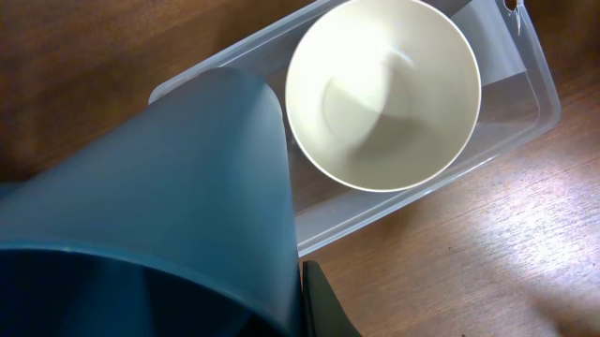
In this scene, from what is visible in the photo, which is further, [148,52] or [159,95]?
[148,52]

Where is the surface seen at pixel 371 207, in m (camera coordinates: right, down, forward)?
(0.063, 0.034, 0.271)

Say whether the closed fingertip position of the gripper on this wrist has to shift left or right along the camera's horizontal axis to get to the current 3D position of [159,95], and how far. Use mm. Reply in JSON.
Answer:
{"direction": "left", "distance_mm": 118}

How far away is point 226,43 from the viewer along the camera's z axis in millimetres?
349

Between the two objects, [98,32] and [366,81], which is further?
[98,32]

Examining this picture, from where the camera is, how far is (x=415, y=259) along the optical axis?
0.37 metres

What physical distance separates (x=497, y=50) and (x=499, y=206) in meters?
0.19

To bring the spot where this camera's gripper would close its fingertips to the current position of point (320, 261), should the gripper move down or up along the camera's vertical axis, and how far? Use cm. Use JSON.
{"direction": "down", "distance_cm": 7.9}

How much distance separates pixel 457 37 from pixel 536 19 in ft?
0.57

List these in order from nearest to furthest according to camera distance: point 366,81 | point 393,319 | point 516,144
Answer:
point 516,144 → point 366,81 → point 393,319

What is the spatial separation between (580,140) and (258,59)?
15.16 inches

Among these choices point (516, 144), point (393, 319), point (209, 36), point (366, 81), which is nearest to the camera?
point (516, 144)

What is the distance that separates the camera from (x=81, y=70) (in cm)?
35.3

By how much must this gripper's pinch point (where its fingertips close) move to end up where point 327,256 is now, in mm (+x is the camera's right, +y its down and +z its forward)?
(34, 72, 273)

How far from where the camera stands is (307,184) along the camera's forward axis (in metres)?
0.36

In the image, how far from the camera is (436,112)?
0.29 m

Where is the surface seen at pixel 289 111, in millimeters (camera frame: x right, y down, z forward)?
(-10, -49, 261)

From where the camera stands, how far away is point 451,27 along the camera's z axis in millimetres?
259

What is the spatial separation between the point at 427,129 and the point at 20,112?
1.514 ft

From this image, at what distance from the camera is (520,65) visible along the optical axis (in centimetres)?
26.6

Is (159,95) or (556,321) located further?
(556,321)

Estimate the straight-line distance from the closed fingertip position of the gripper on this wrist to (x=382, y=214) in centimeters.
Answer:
18.0

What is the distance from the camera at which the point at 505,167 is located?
0.36 m

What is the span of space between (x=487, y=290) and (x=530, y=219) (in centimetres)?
10.1

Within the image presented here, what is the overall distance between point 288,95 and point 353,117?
0.302 feet

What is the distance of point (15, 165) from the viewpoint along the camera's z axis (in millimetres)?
360

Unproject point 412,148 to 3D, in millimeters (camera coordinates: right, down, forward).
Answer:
(111, -21, 302)
